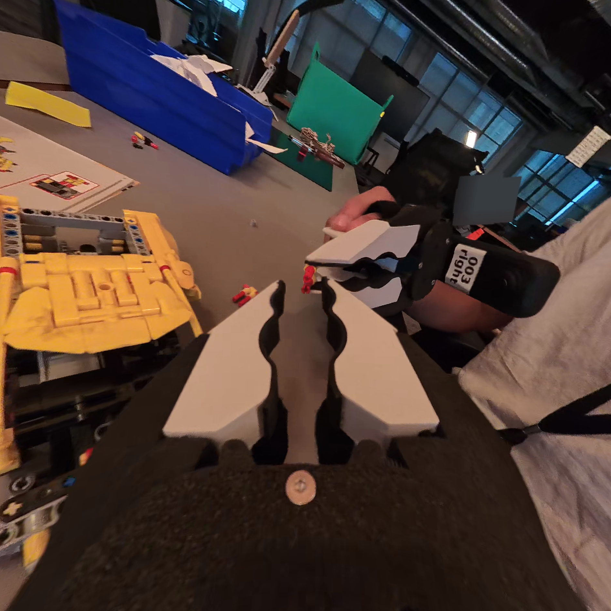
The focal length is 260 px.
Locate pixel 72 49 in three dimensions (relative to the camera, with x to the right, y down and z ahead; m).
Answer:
(-0.340, -0.372, 0.384)

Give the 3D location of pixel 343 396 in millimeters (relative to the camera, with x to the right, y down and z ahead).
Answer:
(10, 25, 71)

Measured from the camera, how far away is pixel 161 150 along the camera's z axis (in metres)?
0.421

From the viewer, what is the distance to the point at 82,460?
0.375 feet

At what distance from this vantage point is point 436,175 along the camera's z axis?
1.133 m

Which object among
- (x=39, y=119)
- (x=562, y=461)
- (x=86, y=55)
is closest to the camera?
(x=562, y=461)

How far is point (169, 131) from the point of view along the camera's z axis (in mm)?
439

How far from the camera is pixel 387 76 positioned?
190.04 inches

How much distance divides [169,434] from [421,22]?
7129mm

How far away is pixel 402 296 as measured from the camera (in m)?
0.232

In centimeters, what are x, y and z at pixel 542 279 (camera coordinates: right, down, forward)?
(16.1, -1.8, 17.6)

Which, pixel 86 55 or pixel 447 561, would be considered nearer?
pixel 447 561

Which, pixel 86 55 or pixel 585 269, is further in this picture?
pixel 86 55

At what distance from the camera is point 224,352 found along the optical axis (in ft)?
0.283

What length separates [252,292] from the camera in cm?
27.5

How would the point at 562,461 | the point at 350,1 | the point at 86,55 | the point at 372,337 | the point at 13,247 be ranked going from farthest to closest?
the point at 350,1 > the point at 86,55 > the point at 562,461 > the point at 13,247 > the point at 372,337

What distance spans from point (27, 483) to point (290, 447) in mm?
134

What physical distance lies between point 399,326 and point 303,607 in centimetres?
33.0

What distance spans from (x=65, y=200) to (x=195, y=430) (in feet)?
0.984

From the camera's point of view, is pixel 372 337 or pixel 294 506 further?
pixel 372 337

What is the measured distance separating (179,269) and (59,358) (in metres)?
0.084

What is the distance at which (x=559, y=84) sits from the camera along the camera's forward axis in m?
4.203

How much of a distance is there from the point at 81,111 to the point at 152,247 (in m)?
0.373
